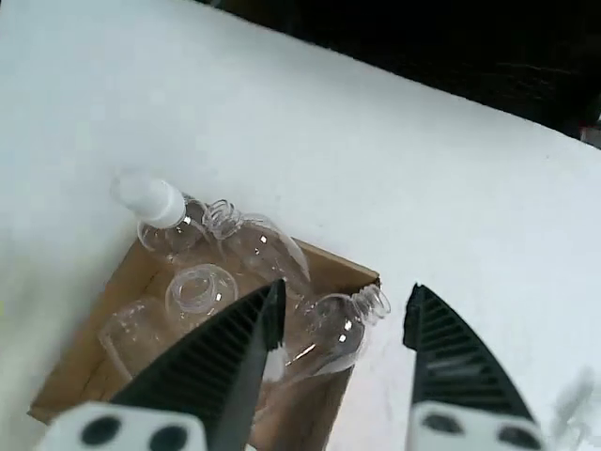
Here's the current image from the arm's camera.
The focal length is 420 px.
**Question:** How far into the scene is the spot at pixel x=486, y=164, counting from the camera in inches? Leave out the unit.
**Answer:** 15.7

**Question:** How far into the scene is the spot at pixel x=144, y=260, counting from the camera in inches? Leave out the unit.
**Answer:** 12.0

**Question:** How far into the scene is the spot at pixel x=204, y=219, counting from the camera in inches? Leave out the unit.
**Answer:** 10.0

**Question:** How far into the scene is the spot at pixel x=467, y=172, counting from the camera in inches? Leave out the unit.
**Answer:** 15.5

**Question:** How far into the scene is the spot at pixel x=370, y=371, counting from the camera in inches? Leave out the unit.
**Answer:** 12.3

